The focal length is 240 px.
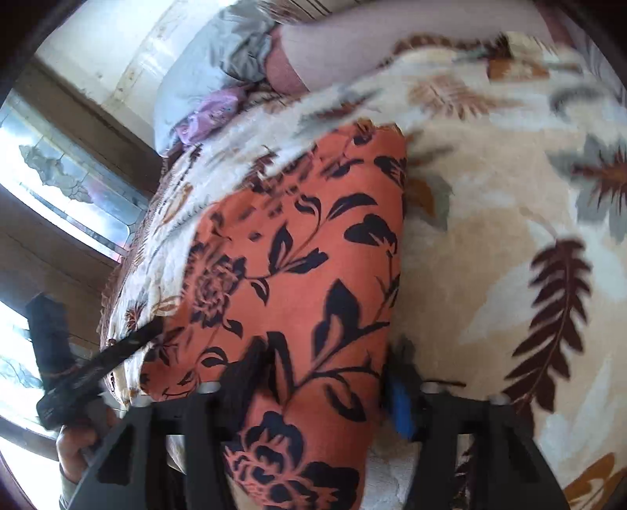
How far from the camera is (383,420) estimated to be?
12.6 centimetres

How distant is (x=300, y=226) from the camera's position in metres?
0.158

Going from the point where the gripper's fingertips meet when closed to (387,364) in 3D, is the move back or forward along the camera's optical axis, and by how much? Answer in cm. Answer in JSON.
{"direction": "back", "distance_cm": 3.0}

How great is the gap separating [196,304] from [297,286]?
0.390 feet

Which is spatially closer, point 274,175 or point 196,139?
point 274,175

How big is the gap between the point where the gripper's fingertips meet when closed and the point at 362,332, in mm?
34

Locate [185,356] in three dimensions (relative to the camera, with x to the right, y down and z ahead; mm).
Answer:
(-110, 67, 172)

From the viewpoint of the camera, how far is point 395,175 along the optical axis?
0.492 feet

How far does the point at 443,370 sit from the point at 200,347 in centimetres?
17.3

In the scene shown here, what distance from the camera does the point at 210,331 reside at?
168 millimetres

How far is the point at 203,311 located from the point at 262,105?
522 mm

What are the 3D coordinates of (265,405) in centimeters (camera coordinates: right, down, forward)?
(-2.5, 6.3, 10.4)

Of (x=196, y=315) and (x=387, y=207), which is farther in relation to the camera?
(x=196, y=315)

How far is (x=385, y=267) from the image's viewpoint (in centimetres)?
11.9

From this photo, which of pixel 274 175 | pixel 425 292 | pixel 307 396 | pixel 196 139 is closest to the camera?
pixel 307 396

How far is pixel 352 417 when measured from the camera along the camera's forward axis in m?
0.087

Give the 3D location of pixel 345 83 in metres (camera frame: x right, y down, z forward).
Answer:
(0.056, -0.382, 0.367)

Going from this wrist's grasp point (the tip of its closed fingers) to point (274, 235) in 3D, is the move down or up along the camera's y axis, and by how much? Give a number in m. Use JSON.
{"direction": "up", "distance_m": 0.066}

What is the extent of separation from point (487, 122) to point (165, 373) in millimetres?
410

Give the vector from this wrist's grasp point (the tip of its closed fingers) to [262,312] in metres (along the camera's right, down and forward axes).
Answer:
(-0.034, -0.014, 0.012)

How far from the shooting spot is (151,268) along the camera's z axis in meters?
0.403

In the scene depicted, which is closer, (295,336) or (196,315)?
(295,336)

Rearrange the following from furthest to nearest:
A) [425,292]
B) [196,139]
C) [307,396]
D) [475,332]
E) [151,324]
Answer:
[196,139] > [151,324] > [425,292] > [475,332] > [307,396]

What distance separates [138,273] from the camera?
44.8 cm

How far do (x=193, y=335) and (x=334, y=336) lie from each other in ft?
0.442

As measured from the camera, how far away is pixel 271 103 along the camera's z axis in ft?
1.486

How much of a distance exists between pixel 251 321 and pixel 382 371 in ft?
0.277
